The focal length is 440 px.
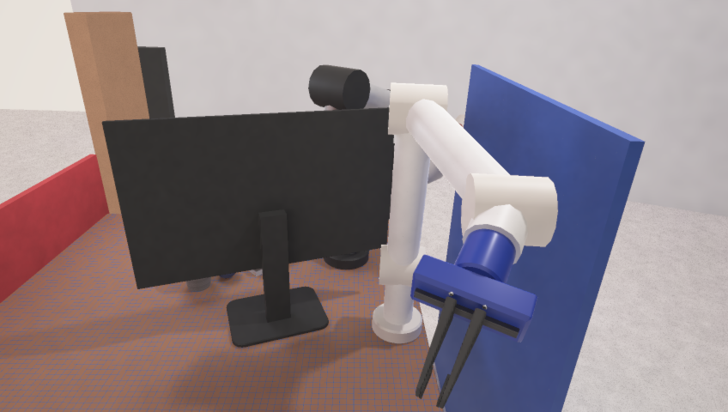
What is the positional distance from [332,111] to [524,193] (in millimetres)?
492

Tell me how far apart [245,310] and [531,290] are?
25.48 inches

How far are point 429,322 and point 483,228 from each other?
1.624 meters

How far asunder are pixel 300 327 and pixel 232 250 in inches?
9.33

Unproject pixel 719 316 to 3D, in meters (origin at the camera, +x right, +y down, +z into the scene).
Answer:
(1.745, 0.541, 2.145)

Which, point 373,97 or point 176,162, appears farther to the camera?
point 373,97

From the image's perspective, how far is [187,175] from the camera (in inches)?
32.97

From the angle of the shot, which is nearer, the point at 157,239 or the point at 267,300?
the point at 157,239

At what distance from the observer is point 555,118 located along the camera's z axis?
78.7 centimetres

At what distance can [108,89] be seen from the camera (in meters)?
2.257

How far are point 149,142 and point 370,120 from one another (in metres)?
0.430

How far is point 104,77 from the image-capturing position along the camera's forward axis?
2215mm

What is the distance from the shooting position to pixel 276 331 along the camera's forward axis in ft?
3.228

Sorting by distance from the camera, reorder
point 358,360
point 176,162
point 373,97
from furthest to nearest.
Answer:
point 373,97
point 358,360
point 176,162

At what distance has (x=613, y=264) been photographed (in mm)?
2556

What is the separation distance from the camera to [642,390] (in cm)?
169.7

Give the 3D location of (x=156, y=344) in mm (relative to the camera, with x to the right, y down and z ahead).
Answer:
(-449, 300, 948)

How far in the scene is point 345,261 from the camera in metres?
1.228

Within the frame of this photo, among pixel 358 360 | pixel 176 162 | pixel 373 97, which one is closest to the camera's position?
pixel 176 162

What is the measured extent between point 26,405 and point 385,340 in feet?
2.265

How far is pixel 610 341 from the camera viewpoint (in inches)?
76.84

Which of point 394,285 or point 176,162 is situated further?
point 394,285

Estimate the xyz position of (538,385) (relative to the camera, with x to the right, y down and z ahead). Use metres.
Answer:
(0.330, 0.340, 0.827)
